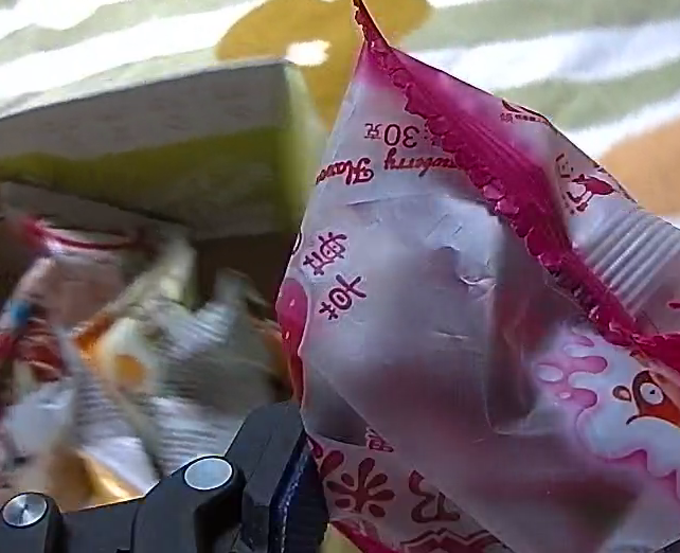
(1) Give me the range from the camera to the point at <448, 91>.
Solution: Looking through the camera, the point at <448, 91> is about 8.6 cm away.
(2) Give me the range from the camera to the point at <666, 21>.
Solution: Looking through the camera, the point at <666, 21> is about 61.8 cm away.
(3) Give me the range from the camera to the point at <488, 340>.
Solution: Looking through the camera, the point at <488, 340> is about 7.4 cm away.
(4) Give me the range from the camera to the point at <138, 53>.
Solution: Looking through the camera, the point at <138, 53> is about 78.3 cm away.
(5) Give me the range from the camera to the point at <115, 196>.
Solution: Looking through the camera, the point at <115, 196> is about 36.5 cm away.
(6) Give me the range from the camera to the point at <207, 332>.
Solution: Looking through the camera, the point at <207, 332> is about 23.4 cm away.
